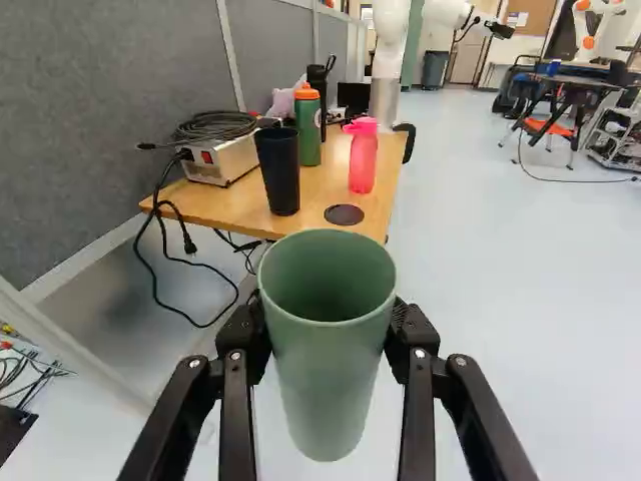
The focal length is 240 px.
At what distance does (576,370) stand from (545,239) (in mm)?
992

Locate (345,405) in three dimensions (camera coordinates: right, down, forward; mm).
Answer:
(9, 92, 140)

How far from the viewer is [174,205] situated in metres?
0.55

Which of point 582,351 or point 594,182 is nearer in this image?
point 582,351

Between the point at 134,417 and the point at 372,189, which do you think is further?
the point at 134,417

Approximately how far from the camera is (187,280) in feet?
2.75

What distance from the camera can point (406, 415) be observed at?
9.5 cm

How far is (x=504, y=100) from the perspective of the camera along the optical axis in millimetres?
4653

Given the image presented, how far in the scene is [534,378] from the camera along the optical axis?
37.00 inches

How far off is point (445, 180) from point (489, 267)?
1200 mm

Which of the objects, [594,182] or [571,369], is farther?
[594,182]

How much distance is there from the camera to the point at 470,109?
4961 millimetres

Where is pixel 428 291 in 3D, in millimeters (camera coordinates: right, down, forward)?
(522, 225, 1280)

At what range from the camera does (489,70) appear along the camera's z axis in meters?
6.41

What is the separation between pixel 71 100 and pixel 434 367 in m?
0.75

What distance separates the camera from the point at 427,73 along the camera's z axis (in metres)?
6.61

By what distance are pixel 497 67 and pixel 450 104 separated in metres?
2.53

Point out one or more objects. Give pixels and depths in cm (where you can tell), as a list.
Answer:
- wooden table (231, 205): 57.9 cm
- green cup (331, 372)
- green bottle (307, 131): 69.7 cm
- black cup (278, 170): 47.1 cm
- pink bottle (363, 161): 58.7 cm
- metal box (222, 161): 61.0 cm
